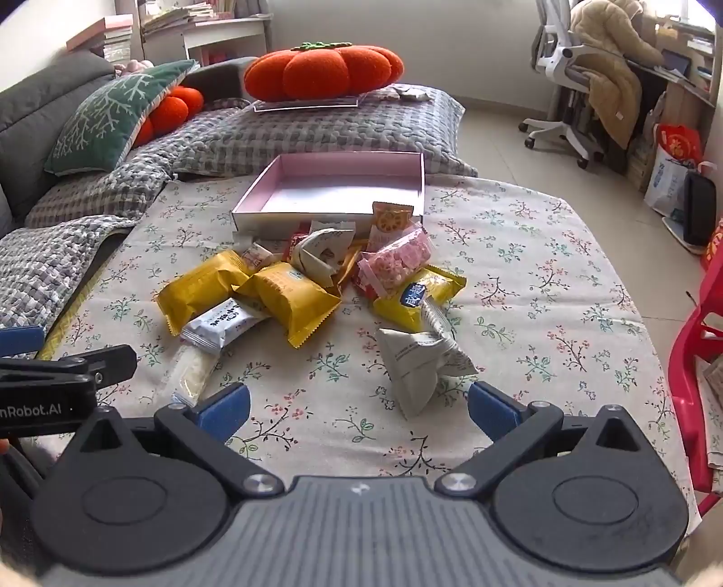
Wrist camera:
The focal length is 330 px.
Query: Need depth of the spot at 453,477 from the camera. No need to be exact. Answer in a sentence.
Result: The depth is 0.06 meters.
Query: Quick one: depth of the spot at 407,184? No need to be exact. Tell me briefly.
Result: Approximately 0.52 meters.
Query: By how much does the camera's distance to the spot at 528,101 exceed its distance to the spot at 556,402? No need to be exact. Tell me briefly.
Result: Roughly 1.62 meters farther from the camera.
